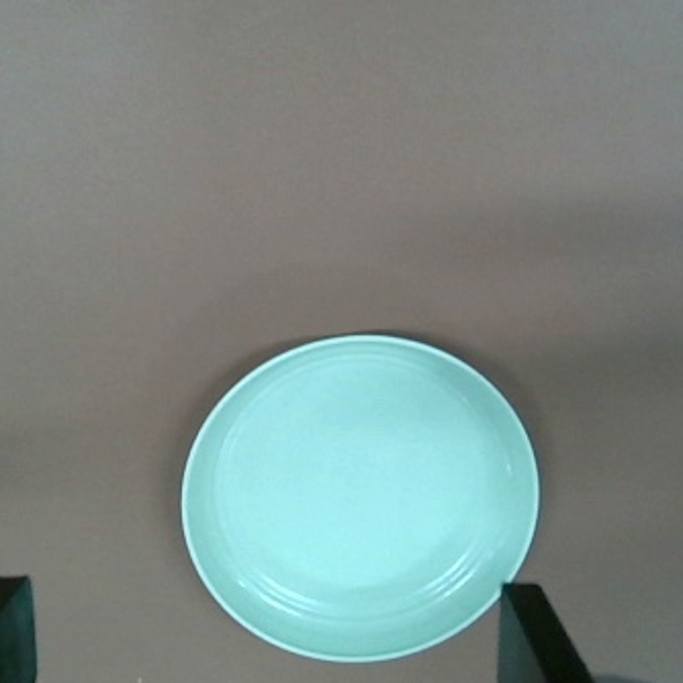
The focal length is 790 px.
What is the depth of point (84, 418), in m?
0.444
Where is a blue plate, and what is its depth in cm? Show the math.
Position in the image: (358, 504)
Edges: (183, 498), (538, 498)
Apparent size = 538 - 183 = 355 px
Physical size ≈ 19.7 cm
Distance from the camera = focal length · physical size / apparent size = 790 · 19.7 / 355 = 43.8 cm
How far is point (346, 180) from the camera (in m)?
0.417
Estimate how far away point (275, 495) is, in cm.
45.5
